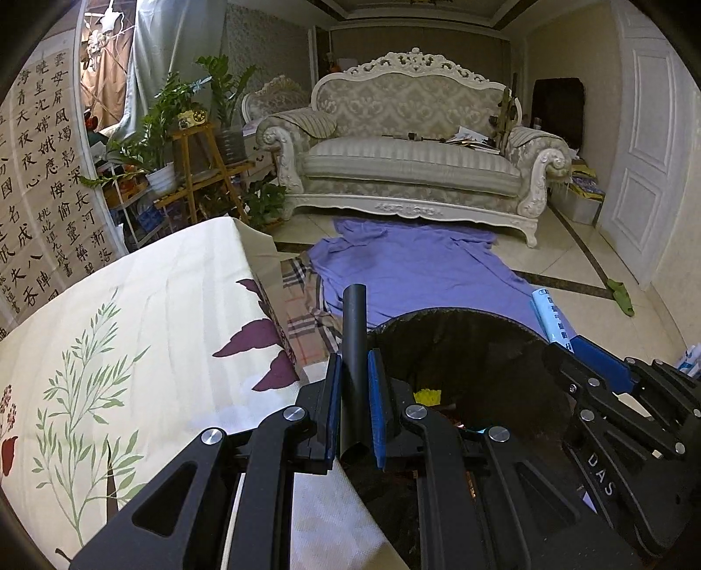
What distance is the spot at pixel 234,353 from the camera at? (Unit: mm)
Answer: ~169 mm
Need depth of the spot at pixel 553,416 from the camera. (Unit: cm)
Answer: ~21.0 cm
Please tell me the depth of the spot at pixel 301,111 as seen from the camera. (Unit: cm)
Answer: ~155.5 cm
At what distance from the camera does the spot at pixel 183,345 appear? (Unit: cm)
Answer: ~17.4 cm
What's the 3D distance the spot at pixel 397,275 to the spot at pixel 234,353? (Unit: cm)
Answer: ~107.4 cm
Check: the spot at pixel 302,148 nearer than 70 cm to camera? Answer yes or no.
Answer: No
